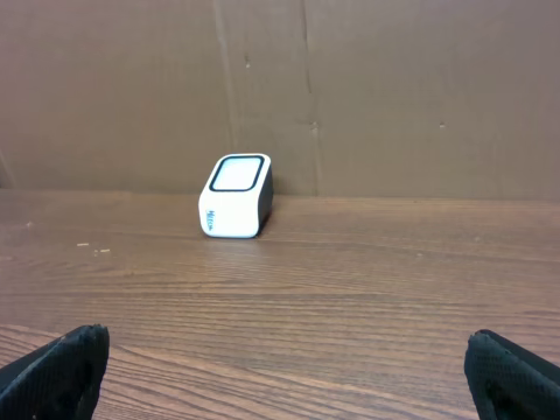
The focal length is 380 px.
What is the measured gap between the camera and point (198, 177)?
2.418 ft

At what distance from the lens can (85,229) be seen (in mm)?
637

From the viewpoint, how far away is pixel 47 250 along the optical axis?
22.84 inches

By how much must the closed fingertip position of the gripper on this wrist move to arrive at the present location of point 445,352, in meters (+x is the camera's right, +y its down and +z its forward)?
(0.140, 0.088, 0.224)

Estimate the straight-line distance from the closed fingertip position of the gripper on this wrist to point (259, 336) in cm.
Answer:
28.4

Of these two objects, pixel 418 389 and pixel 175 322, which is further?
pixel 175 322

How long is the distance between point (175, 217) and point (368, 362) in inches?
16.66

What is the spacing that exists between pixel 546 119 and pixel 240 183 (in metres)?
0.427

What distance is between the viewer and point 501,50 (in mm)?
481

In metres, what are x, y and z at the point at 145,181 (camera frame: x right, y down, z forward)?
(-0.279, -0.059, 0.789)

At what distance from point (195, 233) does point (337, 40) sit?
35.4cm

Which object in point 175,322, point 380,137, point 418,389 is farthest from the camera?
point 380,137

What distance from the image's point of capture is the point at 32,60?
75.5 centimetres

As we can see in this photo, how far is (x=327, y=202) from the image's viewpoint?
2.058 feet

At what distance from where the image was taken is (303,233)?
21.23 inches

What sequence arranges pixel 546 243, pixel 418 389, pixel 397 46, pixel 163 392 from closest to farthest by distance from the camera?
pixel 418 389 < pixel 163 392 < pixel 546 243 < pixel 397 46

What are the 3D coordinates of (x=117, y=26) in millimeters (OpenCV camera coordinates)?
(-282, -319, 656)

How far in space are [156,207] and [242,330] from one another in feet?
1.265

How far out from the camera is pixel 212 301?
1.384ft

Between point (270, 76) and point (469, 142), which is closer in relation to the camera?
point (469, 142)

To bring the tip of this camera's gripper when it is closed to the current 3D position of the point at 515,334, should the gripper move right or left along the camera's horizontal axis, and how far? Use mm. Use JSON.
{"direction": "right", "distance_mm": 206}

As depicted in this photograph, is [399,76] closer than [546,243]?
No

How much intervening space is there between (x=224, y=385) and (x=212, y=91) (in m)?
0.485

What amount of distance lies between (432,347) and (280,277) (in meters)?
0.184

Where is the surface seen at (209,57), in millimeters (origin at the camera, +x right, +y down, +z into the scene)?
(-116, -251, 623)

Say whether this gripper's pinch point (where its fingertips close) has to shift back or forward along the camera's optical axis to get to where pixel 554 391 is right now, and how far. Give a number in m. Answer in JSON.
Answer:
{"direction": "back", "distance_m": 0.031}

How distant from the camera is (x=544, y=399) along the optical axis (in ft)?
0.217
